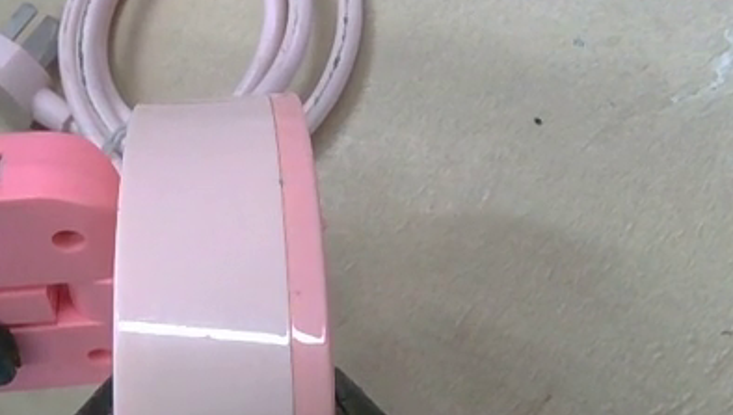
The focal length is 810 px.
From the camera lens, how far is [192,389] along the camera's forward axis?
9.6 cm

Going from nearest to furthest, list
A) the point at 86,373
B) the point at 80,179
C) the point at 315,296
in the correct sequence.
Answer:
the point at 315,296 → the point at 80,179 → the point at 86,373

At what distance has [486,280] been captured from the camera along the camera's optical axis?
21.8 centimetres

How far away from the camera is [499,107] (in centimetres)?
22.3

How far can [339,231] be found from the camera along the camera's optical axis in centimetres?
23.4

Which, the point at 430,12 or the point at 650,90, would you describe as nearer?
the point at 650,90

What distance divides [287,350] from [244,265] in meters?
0.012

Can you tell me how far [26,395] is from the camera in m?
0.265

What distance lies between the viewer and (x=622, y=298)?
206 mm

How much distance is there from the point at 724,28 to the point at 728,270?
5.8cm

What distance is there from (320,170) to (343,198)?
11 millimetres

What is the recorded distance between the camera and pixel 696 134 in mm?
206

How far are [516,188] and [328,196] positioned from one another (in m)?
0.053

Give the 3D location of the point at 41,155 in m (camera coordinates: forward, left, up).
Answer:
(0.134, 0.056, 0.009)

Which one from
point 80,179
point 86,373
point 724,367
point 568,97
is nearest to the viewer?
point 80,179

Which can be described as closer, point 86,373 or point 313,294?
point 313,294

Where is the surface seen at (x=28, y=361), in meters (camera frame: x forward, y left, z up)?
(0.160, 0.071, -0.032)

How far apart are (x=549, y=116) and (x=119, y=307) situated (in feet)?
0.483

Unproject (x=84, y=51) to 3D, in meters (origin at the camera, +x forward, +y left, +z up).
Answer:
(0.267, 0.096, 0.053)

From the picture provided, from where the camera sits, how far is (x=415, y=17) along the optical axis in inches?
9.25

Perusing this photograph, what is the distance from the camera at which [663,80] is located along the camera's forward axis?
0.691ft

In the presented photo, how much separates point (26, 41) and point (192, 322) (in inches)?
8.93

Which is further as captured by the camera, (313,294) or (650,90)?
(650,90)
